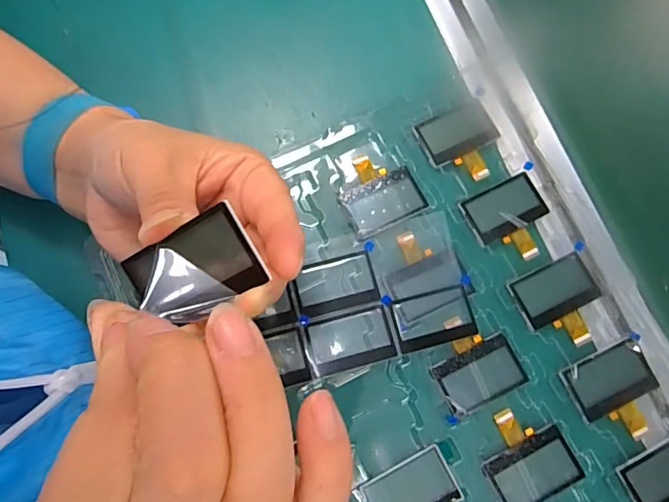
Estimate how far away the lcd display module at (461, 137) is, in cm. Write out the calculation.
Edges: (423, 149), (489, 116)
Physical size: about 4.5 cm
Apparent size = sqrt((489 - 423)^2 + (149 - 116)^2) = 74 px
Focal length: about 490 px
Distance from the camera = focal length * physical size / apparent size = 490 * 4.5 / 74 = 29.8 cm
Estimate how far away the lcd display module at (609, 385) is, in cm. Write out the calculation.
Edges: (572, 398), (646, 360)
Physical size: about 4.5 cm
Apparent size = sqrt((646 - 572)^2 + (398 - 360)^2) = 83 px
Distance from the camera = focal length * physical size / apparent size = 490 * 4.5 / 83 = 26.6 cm
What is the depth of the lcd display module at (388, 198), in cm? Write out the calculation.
Edges: (347, 217), (416, 182)
Physical size: about 4.6 cm
Apparent size = sqrt((416 - 347)^2 + (217 - 182)^2) = 77 px
Distance from the camera = focal length * physical size / apparent size = 490 * 4.6 / 77 = 29.3 cm
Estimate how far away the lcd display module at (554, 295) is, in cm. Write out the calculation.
Edges: (519, 308), (590, 274)
Physical size: about 4.5 cm
Apparent size = sqrt((590 - 519)^2 + (308 - 274)^2) = 79 px
Distance from the camera = focal length * physical size / apparent size = 490 * 4.5 / 79 = 27.9 cm
